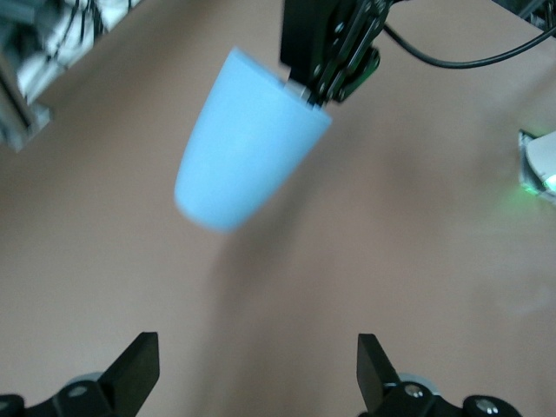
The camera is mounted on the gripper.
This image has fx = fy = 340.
Where do I need to move, side to side and up and down, to be pointing at the light-blue cup (millimeters)? Reply in plain English.
9 mm to the left and 116 mm up, then it's aligned.
The light-blue cup — how far ahead of the fingertips along the approach axis (millimeters)? Reply in plain English.
99 mm ahead.
